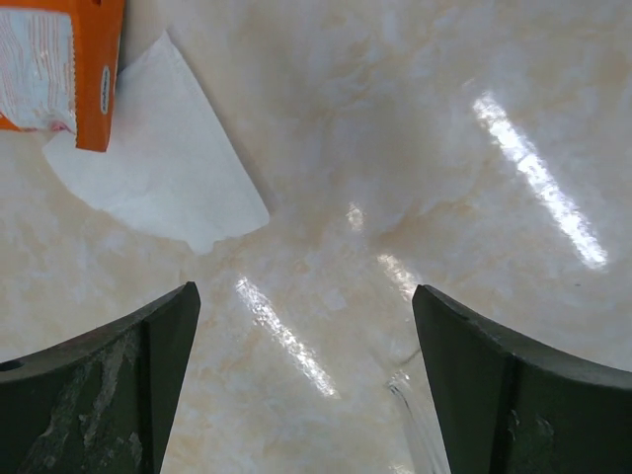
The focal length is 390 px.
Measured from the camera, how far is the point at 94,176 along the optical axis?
0.235 m

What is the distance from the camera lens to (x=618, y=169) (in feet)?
0.558

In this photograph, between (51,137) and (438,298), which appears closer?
(438,298)

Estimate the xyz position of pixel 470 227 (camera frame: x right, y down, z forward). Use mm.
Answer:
(78, -6, 194)

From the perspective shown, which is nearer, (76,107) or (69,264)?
(76,107)

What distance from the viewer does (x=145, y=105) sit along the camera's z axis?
0.216 m

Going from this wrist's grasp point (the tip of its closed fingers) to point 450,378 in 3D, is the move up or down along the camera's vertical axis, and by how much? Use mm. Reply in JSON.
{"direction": "down", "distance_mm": 20}

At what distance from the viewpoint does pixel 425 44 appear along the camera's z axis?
17.6 centimetres

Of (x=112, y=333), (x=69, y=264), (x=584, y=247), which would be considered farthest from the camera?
(x=69, y=264)

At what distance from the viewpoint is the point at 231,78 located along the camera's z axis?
203mm

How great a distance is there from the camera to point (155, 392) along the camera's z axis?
106 millimetres

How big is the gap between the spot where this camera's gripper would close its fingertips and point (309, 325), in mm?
90

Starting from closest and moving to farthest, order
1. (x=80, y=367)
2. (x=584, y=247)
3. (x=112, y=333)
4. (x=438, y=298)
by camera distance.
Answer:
1. (x=80, y=367)
2. (x=112, y=333)
3. (x=438, y=298)
4. (x=584, y=247)

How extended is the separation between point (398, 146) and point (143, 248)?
0.171 metres

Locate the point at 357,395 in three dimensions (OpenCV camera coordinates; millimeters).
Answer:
(26, 96, 239)

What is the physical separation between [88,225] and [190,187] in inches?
3.50

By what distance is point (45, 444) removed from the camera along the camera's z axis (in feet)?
0.207

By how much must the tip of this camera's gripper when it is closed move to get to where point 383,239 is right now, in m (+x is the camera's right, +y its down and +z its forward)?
(0.040, -0.021, 0.058)

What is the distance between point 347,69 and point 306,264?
4.13 inches

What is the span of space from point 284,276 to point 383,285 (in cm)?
5.8

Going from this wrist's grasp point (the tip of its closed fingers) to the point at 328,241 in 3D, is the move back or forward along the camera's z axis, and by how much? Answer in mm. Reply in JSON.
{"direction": "forward", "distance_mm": 66}

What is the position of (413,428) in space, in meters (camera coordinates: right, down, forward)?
(0.060, 0.115, 0.235)

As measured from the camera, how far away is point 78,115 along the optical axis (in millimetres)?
188

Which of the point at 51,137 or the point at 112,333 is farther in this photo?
the point at 51,137

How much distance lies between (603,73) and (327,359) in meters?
0.199

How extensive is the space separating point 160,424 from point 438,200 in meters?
0.154

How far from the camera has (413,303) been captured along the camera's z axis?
0.152 meters
